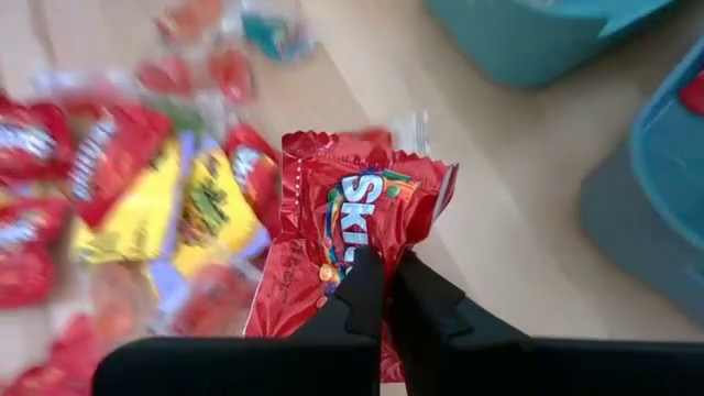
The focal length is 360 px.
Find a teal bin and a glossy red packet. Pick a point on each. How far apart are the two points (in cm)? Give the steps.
Teal bin: pixel (529, 39), depth ≈ 15.9 cm
Glossy red packet: pixel (35, 128), depth ≈ 23.7 cm
Difference across the image ≈ 29.4 cm
Depth difference = 23.7 − 15.9 = 7.8 cm
Straight-line distance = √(difference across the image² + depth difference²) = √(29.4² + 7.8²) = 30.4 cm
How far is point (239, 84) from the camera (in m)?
0.24
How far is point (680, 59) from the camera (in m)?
0.20
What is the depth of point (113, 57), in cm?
27.0
